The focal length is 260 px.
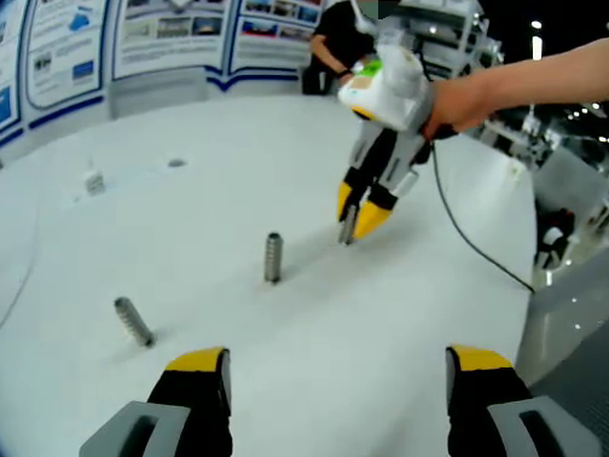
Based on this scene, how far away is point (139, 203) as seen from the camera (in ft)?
1.08

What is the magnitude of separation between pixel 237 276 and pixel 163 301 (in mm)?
82

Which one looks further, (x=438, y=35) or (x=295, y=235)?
(x=438, y=35)

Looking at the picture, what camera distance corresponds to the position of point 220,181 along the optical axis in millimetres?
400

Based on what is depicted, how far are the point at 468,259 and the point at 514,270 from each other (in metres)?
0.10

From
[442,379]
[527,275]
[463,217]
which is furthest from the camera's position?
[463,217]

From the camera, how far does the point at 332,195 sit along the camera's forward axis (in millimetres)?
410

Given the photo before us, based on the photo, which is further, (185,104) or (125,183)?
(185,104)

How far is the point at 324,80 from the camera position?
1.29 m

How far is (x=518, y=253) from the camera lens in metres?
0.35

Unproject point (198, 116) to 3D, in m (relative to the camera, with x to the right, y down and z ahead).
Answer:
(-0.346, -0.353, 0.719)

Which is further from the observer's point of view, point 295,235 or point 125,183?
point 125,183

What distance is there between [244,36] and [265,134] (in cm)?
185.1

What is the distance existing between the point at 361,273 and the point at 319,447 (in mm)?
190

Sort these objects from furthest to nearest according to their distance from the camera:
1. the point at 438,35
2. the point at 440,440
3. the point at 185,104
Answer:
1. the point at 438,35
2. the point at 185,104
3. the point at 440,440

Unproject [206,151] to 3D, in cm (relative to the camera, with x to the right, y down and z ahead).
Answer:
(-20.9, -15.9, 49.4)

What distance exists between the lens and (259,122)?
70.7 centimetres

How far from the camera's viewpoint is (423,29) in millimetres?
2674

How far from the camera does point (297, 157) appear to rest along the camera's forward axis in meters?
0.52

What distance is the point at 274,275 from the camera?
0.25 meters

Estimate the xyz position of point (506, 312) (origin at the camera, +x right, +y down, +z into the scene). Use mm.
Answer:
(258, 110, 242)

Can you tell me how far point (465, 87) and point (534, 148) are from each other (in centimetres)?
590.3

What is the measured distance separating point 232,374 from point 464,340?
0.23 meters
